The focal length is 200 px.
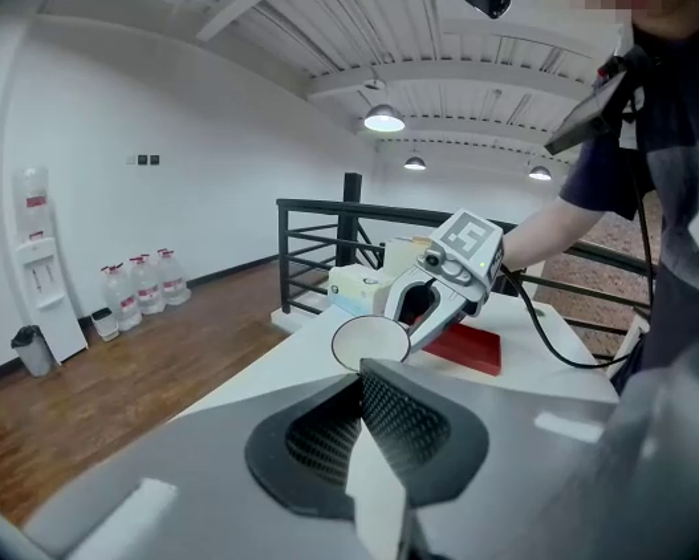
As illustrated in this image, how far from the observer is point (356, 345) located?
209mm

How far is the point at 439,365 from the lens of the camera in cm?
31.6

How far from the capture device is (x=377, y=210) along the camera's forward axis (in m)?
1.227

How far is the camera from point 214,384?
3.478ft

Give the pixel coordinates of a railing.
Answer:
(320, 230)

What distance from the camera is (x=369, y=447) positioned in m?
0.195

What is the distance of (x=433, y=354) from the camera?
338 millimetres
